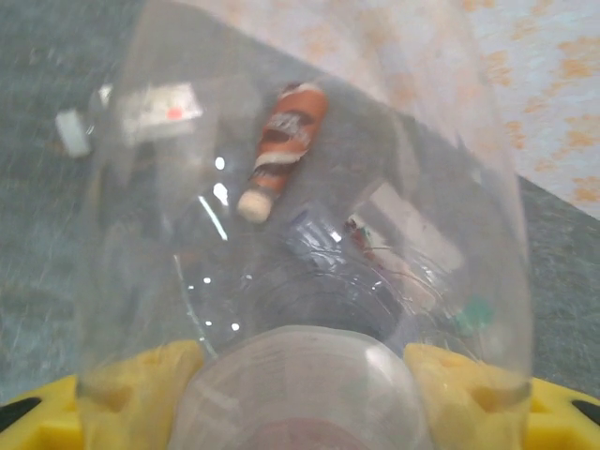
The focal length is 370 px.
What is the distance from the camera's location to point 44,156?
353 millimetres

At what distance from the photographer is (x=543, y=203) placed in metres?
0.500

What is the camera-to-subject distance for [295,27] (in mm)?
490

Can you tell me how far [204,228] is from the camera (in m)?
0.360

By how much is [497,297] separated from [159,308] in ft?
1.147

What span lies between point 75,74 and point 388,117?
1.254ft

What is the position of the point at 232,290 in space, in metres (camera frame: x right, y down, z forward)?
(-0.066, 0.063, 0.339)

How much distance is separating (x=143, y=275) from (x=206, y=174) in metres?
0.121

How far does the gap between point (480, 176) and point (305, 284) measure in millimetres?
299

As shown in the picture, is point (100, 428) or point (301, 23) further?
point (301, 23)

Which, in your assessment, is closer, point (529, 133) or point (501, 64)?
point (501, 64)

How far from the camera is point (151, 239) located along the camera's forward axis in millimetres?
341

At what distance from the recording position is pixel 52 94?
38.7cm

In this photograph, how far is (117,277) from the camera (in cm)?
31.7

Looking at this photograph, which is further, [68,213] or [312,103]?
[312,103]

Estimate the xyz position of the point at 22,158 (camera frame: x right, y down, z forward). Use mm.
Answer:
(-269, -60, 347)

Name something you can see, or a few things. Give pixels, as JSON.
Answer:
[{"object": "clear plastic bottle", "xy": [300, 282]}]

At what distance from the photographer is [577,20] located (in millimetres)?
363
